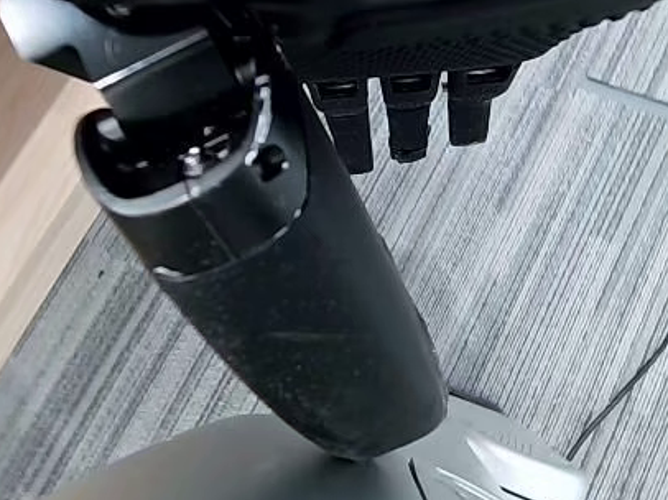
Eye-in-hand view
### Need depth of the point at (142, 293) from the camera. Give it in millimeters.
678 mm.

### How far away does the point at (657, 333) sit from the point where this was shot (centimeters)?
52.5 cm.

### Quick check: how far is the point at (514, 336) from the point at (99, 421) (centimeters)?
52.0 cm.

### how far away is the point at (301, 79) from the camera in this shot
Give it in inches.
2.6 in.

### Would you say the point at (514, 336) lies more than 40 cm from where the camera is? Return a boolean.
True

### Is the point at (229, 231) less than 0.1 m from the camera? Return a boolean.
True

